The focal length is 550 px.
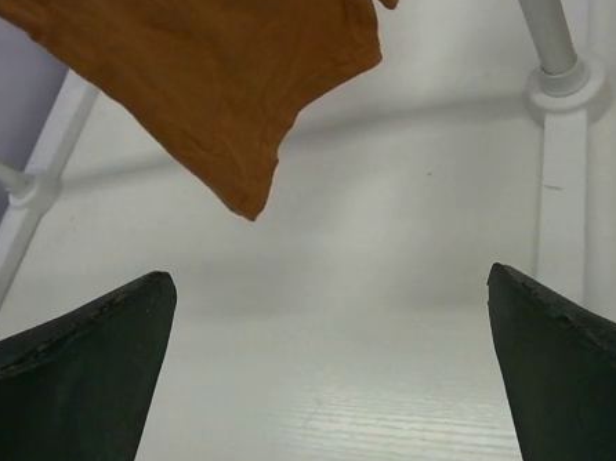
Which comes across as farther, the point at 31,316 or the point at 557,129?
the point at 31,316

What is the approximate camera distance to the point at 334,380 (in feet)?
1.354

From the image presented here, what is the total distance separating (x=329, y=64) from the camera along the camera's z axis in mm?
362

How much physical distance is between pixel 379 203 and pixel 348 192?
0.112 feet

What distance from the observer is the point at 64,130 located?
75.4 cm

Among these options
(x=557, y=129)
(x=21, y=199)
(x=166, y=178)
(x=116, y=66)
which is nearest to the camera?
(x=116, y=66)

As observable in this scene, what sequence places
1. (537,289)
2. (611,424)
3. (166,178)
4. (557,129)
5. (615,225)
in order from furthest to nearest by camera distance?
(166,178) > (557,129) > (615,225) > (537,289) > (611,424)

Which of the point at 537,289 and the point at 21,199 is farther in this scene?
the point at 21,199

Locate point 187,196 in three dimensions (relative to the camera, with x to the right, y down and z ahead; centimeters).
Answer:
(-12.7, -3.6, 58.9)

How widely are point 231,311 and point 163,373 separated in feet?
0.273

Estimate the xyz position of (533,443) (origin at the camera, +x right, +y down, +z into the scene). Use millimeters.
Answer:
(48, 45, 113)

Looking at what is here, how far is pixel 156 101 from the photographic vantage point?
0.291m

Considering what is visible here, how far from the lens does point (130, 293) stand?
12.7cm

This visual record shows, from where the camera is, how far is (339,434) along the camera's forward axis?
0.393 m

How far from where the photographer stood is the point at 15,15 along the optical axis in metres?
0.241

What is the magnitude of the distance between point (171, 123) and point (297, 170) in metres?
0.235

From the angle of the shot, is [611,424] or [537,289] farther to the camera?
[537,289]

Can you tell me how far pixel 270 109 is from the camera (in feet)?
1.137

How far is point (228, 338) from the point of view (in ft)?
1.575

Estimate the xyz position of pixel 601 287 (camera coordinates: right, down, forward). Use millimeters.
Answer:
(187, 37, 336)

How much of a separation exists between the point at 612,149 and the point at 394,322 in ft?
0.662

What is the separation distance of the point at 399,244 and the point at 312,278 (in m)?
0.080

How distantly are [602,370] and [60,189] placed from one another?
2.423 feet
